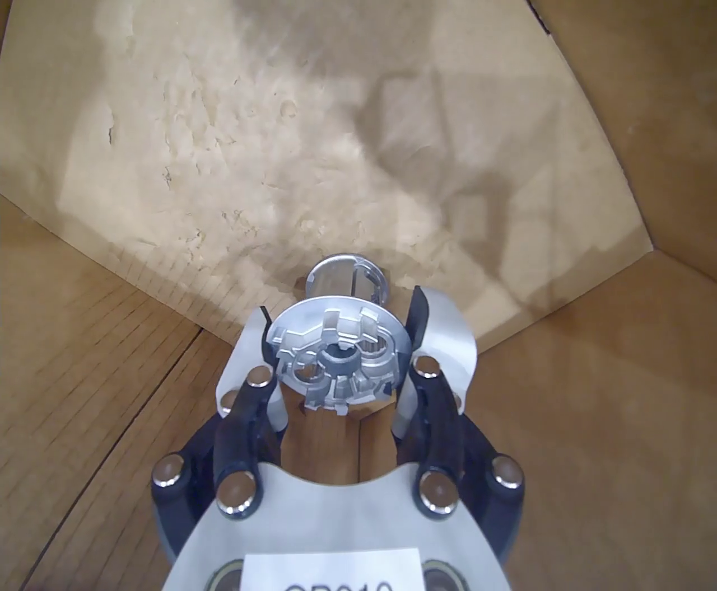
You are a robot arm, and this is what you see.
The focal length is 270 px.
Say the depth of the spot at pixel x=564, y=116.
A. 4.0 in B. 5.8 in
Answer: A
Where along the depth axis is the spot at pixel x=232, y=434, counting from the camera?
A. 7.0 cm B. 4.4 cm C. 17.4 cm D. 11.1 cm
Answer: A
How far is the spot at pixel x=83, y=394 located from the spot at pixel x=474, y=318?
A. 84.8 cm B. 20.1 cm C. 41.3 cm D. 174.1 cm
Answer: B
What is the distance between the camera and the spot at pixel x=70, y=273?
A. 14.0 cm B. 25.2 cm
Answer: A
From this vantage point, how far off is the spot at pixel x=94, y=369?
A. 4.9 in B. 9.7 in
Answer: A
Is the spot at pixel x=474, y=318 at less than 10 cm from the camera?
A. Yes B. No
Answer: B
